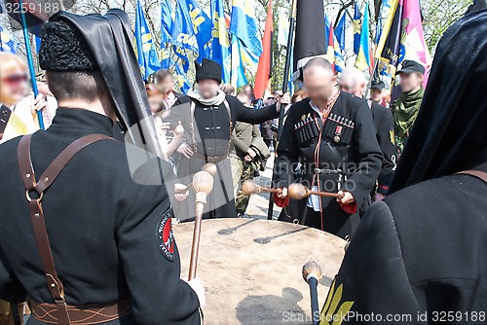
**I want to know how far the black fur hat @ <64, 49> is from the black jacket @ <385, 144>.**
2.54 m

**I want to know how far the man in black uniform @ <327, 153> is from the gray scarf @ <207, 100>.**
1.05 m

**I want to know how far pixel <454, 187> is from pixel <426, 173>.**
0.10 m

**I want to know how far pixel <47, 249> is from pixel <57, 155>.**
0.30 m

